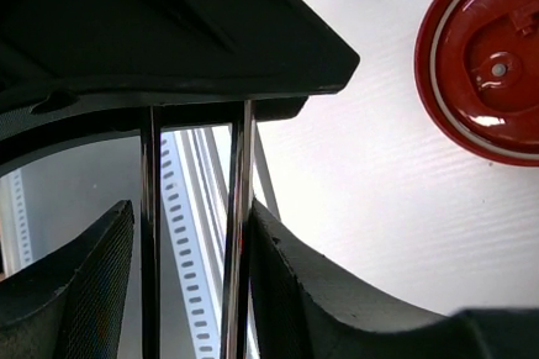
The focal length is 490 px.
### Robot self-check: advance 9 centimetres in gripper direction; still short of the red lid @ column 512, row 48? True or false?
true

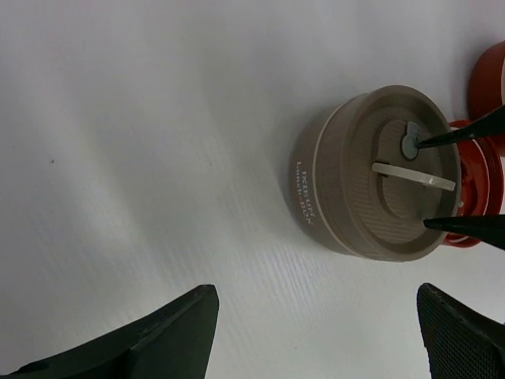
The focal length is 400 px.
### Robot self-check: advance 5 centimetres in gripper direction; still short of the beige lid @ column 376, row 175? True or false?
true

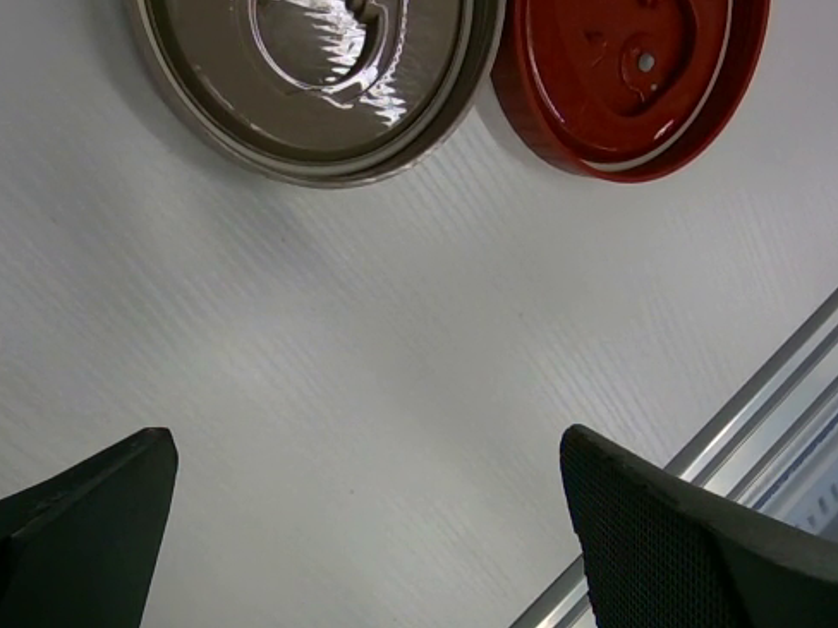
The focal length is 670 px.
### Robot self-check: advance 40 centimetres in gripper direction; still short of the red lid @ column 632, row 40? True or false?
false

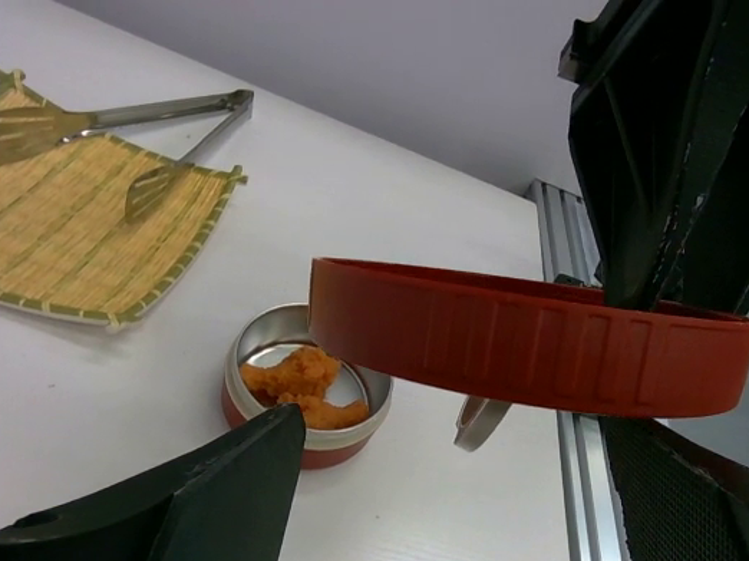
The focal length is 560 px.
### Robot self-check: advance 20 centimetres in gripper direction; still short of the lunch box @ column 234, row 379? True or false?
false

